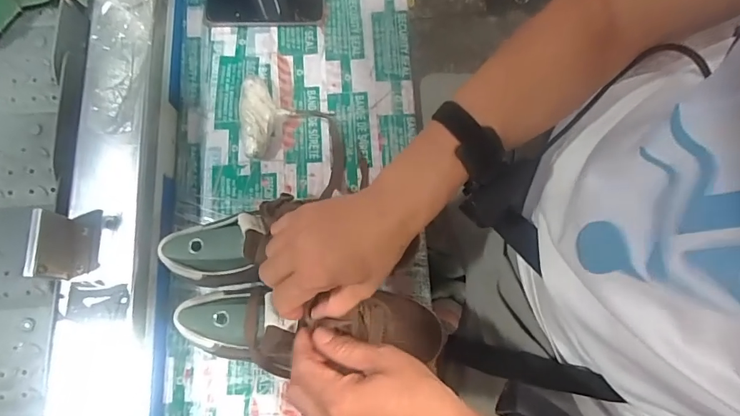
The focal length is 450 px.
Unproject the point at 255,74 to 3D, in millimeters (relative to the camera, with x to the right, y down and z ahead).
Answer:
(-157, -182, 613)

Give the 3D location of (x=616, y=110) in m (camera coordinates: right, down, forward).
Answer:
(0.244, -0.097, 0.453)

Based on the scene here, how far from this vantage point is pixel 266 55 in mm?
625

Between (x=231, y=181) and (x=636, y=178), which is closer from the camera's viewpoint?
(x=636, y=178)

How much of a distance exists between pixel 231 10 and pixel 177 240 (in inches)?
20.64

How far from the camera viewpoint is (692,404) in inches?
14.88

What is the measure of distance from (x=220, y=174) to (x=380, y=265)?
0.297 meters

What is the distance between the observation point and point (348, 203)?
1.253 ft

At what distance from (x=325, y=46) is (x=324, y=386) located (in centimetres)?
45.9

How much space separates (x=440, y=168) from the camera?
14.86 inches

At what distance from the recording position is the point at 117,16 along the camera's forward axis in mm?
547

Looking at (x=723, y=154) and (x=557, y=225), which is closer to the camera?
(x=723, y=154)

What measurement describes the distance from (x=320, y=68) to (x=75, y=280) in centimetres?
39.2

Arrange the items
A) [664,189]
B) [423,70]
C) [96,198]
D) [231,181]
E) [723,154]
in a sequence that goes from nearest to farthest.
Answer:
[723,154] < [664,189] < [96,198] < [231,181] < [423,70]

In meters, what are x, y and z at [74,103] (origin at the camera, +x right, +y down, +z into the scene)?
(-0.344, -0.121, 0.515)

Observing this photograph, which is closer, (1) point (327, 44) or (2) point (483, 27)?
(1) point (327, 44)

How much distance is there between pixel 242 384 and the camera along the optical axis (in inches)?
20.40

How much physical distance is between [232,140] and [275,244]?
0.806 ft

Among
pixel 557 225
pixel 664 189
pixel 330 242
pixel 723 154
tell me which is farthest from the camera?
pixel 557 225

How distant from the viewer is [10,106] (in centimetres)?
55.7

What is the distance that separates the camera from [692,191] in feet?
0.927

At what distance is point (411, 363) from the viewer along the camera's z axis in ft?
1.183

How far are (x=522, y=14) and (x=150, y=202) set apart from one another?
1327 mm
